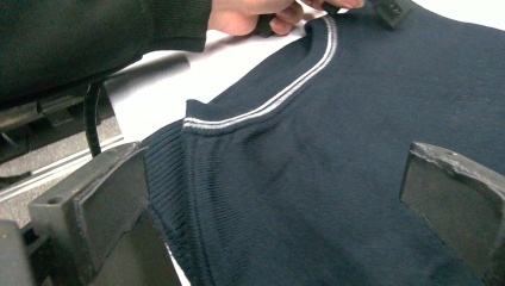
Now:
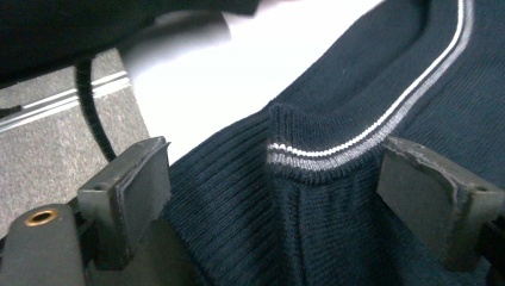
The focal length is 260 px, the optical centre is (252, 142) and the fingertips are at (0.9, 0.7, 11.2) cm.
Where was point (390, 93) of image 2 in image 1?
[269, 94]
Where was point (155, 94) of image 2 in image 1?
[133, 111]
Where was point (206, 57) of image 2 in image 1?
[172, 83]
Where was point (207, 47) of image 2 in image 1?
[173, 77]
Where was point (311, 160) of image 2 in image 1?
[207, 125]
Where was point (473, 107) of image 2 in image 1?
[322, 100]
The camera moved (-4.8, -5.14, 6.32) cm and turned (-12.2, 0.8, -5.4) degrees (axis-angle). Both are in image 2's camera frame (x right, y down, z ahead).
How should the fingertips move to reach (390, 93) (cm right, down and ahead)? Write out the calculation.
Same point in image 1: (269, 94)
Lens distortion: small
With the camera's turn undone = (269, 94) rotated by (12.2, -0.8, 5.4) degrees = (274, 35)
Shift in x = 274 - 390 = -116 px
Pixels from centre = 274 - 252 = 22 px
Depth = (focal length * move right - pixels from centre * move ahead) / shift = (260 * (-4.8) - 22 * 6.32) / (-116) = (-1248 - 139.04) / (-116) = -1387.04 / (-116) = 12.0 cm
Right of the camera = (x - centre x) * depth / focal length = (390 - 252) * 12.0 / 260 = 6.4 cm
Down from the camera = (y - centre y) * depth / focal length = (93 - 142) * 12.0 / 260 = -2.3 cm
From the fingertips = (right, down, depth) - fingertips = (6.4, -2.3, 12.0) - (0.9, 0.7, 11.2) = (5.5, -3.0, 0.8) cm
If I closed now, would that point be between the fingertips? no
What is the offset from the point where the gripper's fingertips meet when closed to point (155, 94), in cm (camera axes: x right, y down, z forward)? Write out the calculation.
Same point in image 1: (133, 111)
Lens distortion: small
With the camera's turn undone = (133, 111) rotated by (12.2, -0.8, 5.4) degrees = (128, 40)
Shift in y = 40 - 94 = -54 px
Pixels from centre = 40 - 142 = -102 px
Depth = (focal length * move down - pixels from centre * move ahead) / shift = (260 * (-5.14) - (-102) * 6.32) / (-54) = (-1336.4 - (-644.64)) / (-54) = -691.76 / (-54) = 12.8 cm
Right of the camera = (x - centre x) * depth / focal length = (155 - 252) * 12.8 / 260 = -4.8 cm
Down from the camera = (y - centre y) * depth / focal length = (94 - 142) * 12.8 / 260 = -2.4 cm
From the fingertips = (right, down, depth) - fingertips = (-4.8, -2.4, 12.8) - (0.9, 0.7, 11.2) = (-5.7, -3.1, 1.6) cm
If I closed now, would that point be between the fingertips? no
